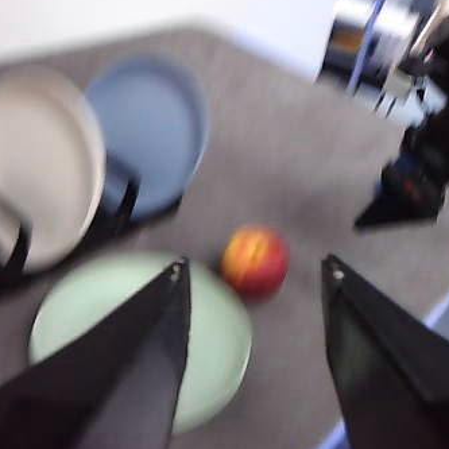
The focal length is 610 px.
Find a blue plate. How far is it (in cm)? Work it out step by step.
Location: (146, 99)
Endpoints: (139, 54), (163, 210)
Apparent size = sqrt((163 - 139)^2 + (210 - 54)^2) = 158 px
Physical size: about 19.1 cm
Depth = focal length * physical size / apparent size = 610 * 19.1 / 158 = 73.7 cm
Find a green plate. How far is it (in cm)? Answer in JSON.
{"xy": [95, 287], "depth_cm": 62.7}
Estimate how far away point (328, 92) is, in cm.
115.4
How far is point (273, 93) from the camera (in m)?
1.11
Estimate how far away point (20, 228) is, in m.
0.60
